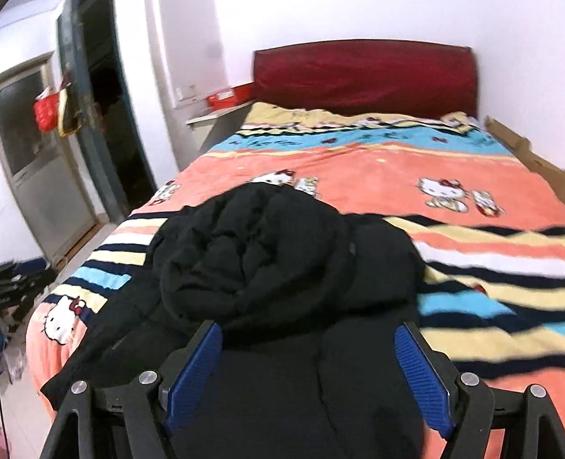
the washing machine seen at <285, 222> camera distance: not in view
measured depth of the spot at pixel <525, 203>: 0.506 meters
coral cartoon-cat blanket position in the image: <495, 177>
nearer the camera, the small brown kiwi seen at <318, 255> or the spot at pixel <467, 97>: small brown kiwi not found
